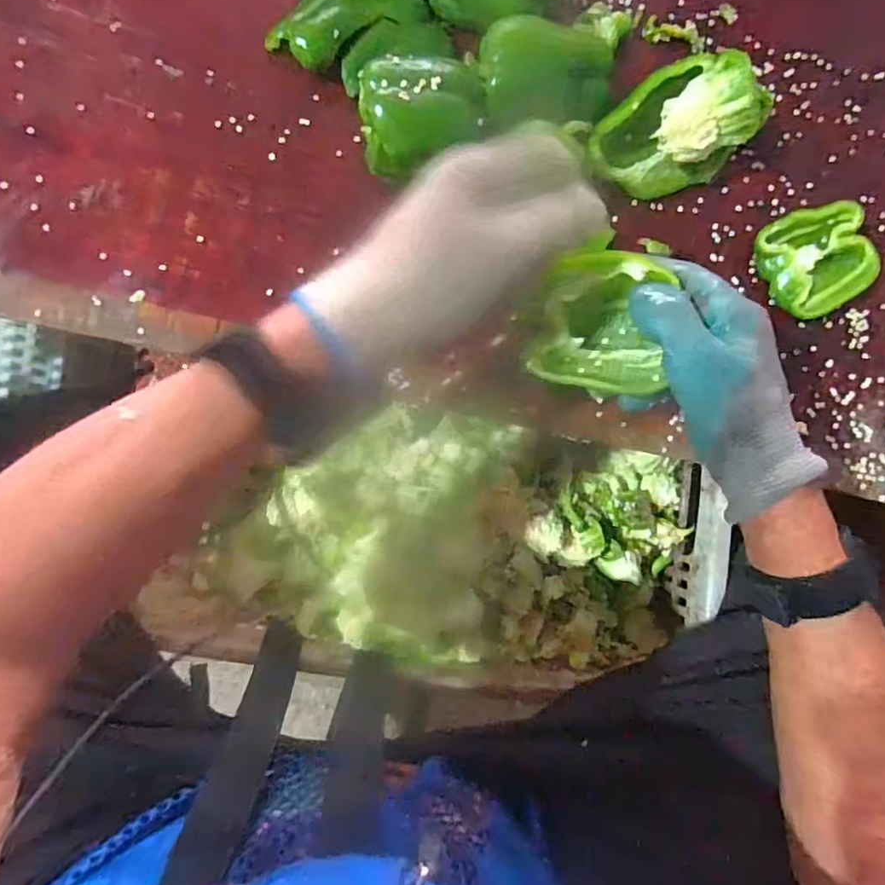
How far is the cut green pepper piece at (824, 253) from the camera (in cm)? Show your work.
Edges: (760, 280), (872, 241)
Real span ≈ 8.9 cm
Span in pixels = √((872 - 760)² + (280 - 241)²) = 119 px
Focal length ≈ 570 px
Distance from the camera = focal length × real span / span in pixels = 570 × 8.9 / 119 = 42.6 cm
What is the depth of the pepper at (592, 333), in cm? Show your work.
Edges: (524, 355), (662, 355)
Real span ≈ 8.1 cm
Span in pixels = 662 - 524 = 138 px
Distance from the camera = focal length × real span / span in pixels = 570 × 8.1 / 138 = 33.5 cm
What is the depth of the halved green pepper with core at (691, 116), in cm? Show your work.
Edges: (614, 185), (749, 56)
Real span ≈ 13.5 cm
Span in pixels = √((749 - 614)² + (185 - 56)²) = 187 px
Distance from the camera = focal length × real span / span in pixels = 570 × 13.5 / 187 = 41.1 cm
